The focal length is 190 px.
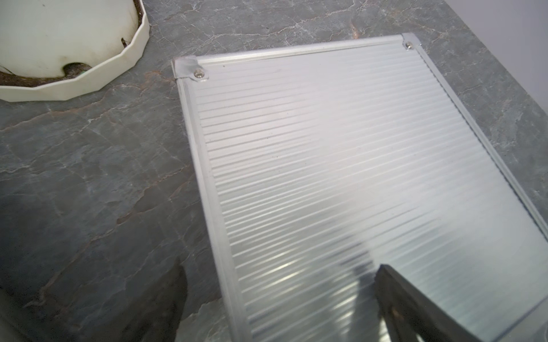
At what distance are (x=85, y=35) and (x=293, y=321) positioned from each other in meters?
0.234

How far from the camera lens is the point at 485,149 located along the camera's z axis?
139 mm

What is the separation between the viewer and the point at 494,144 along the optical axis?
0.773 ft

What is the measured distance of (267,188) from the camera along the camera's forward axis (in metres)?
0.099

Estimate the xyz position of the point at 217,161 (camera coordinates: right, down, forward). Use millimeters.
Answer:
(-30, -3, 99)

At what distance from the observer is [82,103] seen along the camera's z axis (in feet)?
0.544

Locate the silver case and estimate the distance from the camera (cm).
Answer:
(341, 177), 10.8 cm

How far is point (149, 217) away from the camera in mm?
146

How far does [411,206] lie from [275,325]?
0.093 m

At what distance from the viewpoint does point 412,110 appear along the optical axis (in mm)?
137

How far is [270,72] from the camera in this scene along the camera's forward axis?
125 mm

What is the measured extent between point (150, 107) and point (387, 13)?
34.9 cm

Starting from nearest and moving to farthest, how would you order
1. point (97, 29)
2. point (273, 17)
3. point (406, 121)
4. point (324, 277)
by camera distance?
1. point (324, 277)
2. point (406, 121)
3. point (97, 29)
4. point (273, 17)

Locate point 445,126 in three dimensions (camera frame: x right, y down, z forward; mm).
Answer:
(124, -29, 139)

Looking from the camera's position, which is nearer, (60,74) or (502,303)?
(502,303)

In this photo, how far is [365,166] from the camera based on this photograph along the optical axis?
114mm

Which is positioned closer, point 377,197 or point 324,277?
point 324,277

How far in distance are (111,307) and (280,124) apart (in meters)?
0.156

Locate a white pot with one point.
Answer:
[59, 44]
